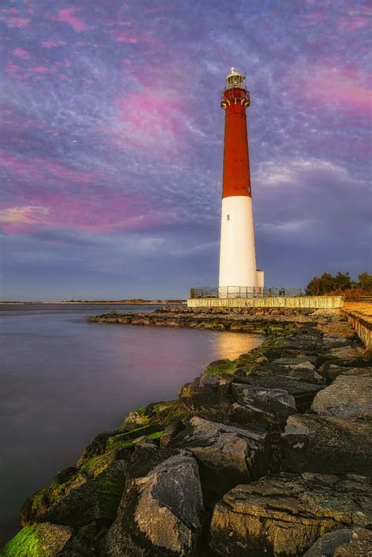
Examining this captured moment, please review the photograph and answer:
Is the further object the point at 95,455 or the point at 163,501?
the point at 95,455

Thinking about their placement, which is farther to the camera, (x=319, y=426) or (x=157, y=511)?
(x=319, y=426)

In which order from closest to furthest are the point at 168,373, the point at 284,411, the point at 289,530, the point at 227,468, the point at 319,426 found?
the point at 289,530 < the point at 227,468 < the point at 319,426 < the point at 284,411 < the point at 168,373

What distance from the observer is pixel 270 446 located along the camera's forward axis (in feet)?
9.98

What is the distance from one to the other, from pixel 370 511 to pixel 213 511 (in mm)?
823

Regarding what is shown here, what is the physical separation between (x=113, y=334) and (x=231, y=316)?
6.48 metres

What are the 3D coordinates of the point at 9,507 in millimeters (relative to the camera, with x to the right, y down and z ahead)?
(-1591, 2070, 3535)

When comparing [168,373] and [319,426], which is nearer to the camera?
[319,426]

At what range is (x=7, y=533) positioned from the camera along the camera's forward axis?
3.13 m

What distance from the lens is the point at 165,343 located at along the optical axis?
15820mm

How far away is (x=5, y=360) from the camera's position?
12.5 meters

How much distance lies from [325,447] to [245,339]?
13010 mm

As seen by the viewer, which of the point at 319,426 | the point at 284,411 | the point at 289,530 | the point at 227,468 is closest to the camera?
the point at 289,530

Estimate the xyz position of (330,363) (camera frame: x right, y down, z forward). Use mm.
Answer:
(2266, 1339, 6125)

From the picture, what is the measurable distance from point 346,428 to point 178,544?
6.10 feet

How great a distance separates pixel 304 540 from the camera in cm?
196

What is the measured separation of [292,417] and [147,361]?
28.0ft

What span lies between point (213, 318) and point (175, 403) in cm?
1734

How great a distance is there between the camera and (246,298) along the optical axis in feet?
74.2

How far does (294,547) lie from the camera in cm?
195

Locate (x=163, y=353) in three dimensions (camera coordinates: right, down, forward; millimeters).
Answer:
(-749, 2522, 13102)

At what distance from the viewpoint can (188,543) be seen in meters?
2.07

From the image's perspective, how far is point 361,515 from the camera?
198 centimetres
